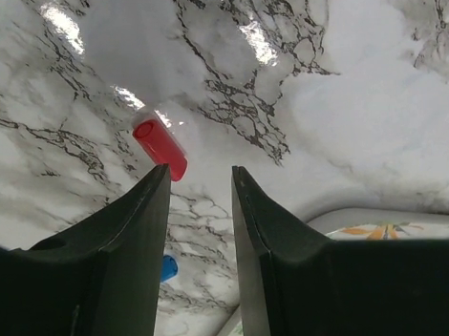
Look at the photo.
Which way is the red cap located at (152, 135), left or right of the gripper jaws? left
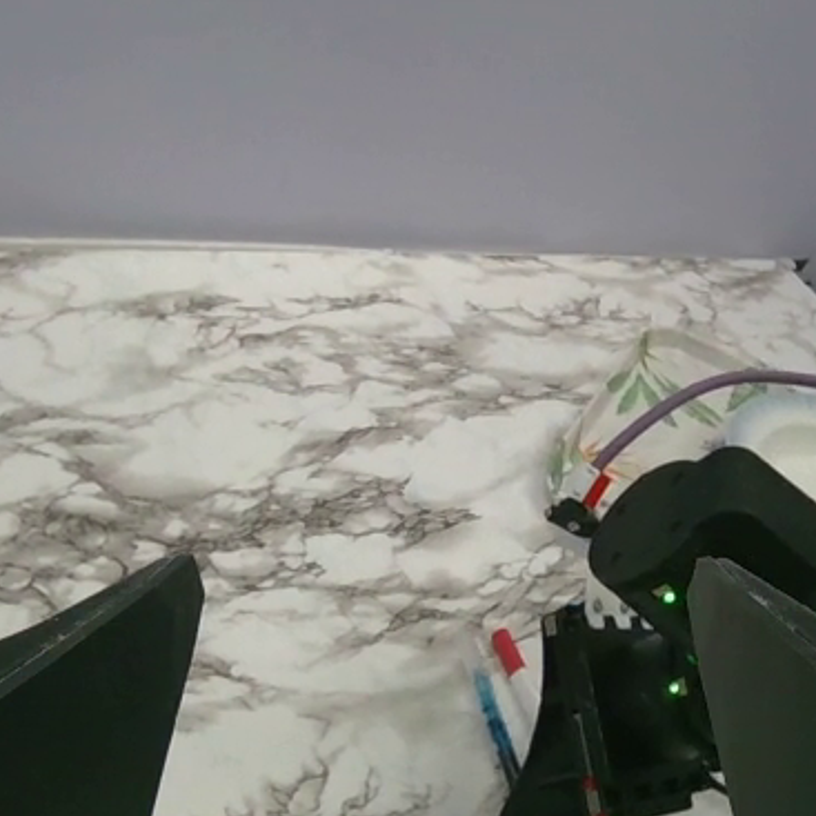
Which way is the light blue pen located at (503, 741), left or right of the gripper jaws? right
